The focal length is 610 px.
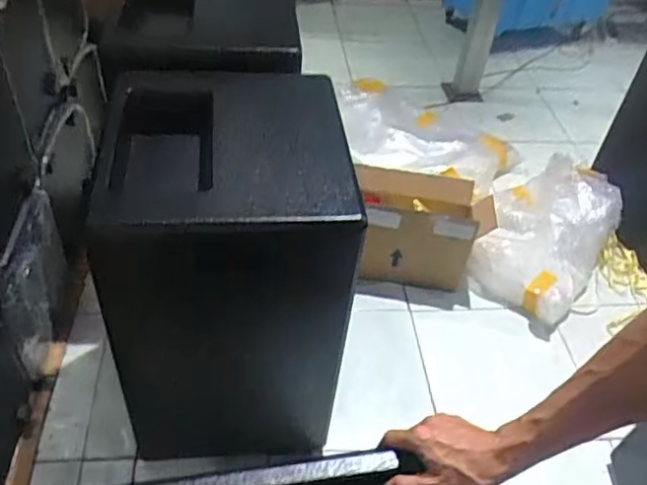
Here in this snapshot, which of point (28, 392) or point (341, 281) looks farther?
point (28, 392)

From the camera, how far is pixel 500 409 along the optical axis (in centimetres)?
156.7

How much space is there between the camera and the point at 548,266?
1779mm

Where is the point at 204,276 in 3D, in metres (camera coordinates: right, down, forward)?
(-0.185, 0.053, 0.942)

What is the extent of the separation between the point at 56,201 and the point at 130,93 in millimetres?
553

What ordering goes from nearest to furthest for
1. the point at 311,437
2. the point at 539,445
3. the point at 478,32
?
the point at 539,445 < the point at 311,437 < the point at 478,32

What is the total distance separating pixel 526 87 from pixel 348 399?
1.841m

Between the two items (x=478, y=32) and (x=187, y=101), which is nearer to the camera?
(x=187, y=101)

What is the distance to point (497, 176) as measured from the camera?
2.117 meters

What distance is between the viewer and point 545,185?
194.7 cm

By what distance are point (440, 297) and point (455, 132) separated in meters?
0.804

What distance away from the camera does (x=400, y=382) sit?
150.2cm

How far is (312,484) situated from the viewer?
1.956ft

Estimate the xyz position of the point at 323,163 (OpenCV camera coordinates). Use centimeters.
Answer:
(0.1, -12.7, 96.9)

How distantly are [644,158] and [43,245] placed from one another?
1.611m

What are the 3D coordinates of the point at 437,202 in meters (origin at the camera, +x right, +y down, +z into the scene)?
(0.304, -0.107, 1.627)

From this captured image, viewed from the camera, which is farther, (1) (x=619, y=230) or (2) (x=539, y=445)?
(1) (x=619, y=230)

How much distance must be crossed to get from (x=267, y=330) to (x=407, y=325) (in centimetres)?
63.4

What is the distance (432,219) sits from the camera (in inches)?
59.27

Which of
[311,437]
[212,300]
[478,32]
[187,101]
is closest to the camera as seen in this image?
[212,300]

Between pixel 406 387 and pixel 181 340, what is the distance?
0.681 metres

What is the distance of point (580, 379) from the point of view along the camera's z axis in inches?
20.31

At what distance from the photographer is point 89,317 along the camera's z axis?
1454mm
